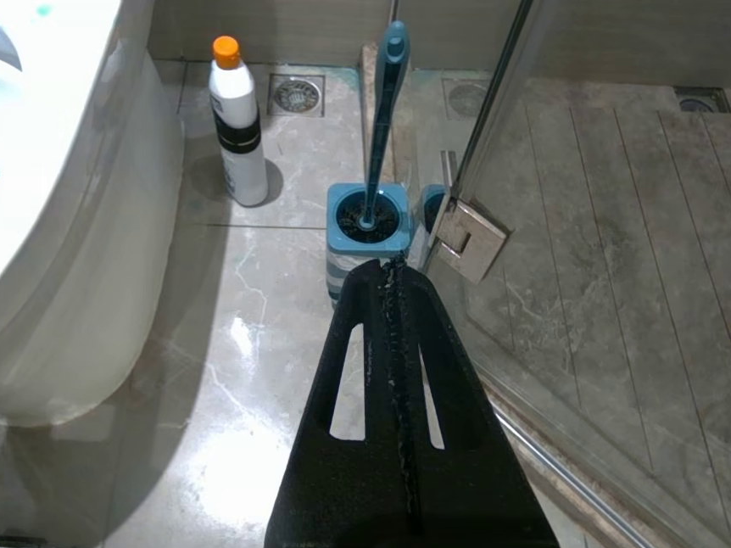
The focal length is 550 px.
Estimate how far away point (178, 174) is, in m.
0.853
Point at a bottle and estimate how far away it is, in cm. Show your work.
Position in the image: (230, 75)
Edges: (215, 124), (259, 117)
Size in pixels = √((259 − 215)² + (124 − 117)²) = 45 px
Physical size ≈ 5.6 cm
Distance from the camera = focal length × physical size / size in pixels = 550 × 5.6 / 45 = 68.4 cm
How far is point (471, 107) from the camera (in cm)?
43.0
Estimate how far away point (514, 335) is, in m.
0.555
